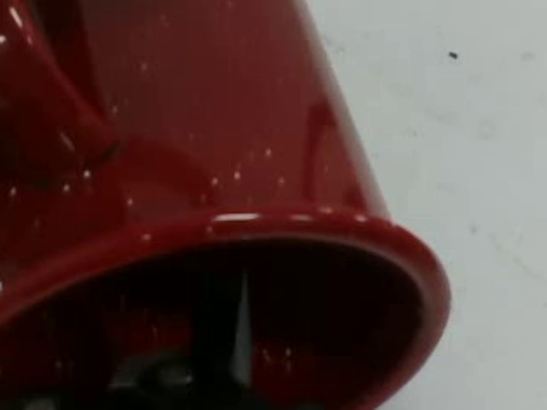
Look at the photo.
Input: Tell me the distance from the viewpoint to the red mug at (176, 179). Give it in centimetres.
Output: 16.1 cm.
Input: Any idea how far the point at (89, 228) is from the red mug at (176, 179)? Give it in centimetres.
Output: 1.5 cm.
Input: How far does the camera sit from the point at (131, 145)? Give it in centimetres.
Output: 16.5 cm.
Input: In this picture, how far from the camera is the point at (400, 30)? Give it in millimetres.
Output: 372 mm.
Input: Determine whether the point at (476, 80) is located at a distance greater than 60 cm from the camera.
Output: No.
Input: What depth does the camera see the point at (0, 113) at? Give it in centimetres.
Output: 15.6 cm.
